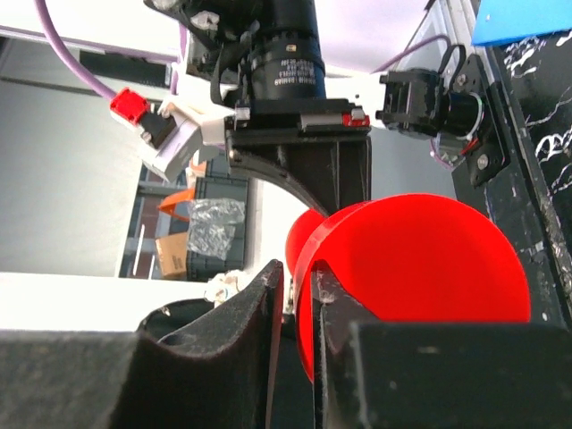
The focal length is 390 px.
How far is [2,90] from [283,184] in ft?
12.040

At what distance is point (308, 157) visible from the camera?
0.275 metres

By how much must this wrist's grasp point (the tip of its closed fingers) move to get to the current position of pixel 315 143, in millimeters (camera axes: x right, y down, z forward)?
(17, -68, 119)

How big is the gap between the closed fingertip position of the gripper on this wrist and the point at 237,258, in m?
2.377

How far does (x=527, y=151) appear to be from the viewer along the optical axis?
17.23 inches

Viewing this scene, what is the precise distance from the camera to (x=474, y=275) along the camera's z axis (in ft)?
0.478

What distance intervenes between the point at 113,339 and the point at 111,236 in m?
3.046

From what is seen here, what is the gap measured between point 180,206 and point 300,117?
2716 mm

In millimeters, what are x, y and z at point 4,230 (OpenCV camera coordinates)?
(-1883, 105, 2718)

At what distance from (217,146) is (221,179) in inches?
92.93

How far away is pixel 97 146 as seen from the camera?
3.075 meters

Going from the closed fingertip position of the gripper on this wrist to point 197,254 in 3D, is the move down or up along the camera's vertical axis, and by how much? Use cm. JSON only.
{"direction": "down", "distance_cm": 23.2}

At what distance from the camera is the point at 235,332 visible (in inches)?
2.98

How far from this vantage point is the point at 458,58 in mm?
601

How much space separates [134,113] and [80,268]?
2806 millimetres

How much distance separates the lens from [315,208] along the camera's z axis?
28.5cm

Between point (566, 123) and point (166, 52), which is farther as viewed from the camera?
point (166, 52)

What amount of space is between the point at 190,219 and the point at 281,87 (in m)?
2.333

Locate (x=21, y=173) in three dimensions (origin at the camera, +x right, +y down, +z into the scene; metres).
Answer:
(-1.880, -0.289, 2.885)

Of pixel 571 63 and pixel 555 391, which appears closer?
pixel 555 391

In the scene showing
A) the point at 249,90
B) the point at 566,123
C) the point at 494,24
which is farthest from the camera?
the point at 494,24

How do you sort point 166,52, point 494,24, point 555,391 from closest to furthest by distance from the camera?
point 555,391 → point 494,24 → point 166,52

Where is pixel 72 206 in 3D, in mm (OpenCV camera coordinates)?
(-1512, -60, 2863)

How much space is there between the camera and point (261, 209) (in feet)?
8.370

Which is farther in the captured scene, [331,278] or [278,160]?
[278,160]

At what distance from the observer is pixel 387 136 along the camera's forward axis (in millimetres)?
858

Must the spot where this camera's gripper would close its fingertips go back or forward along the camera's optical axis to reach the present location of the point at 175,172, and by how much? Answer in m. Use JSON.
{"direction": "forward", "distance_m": 0.130}
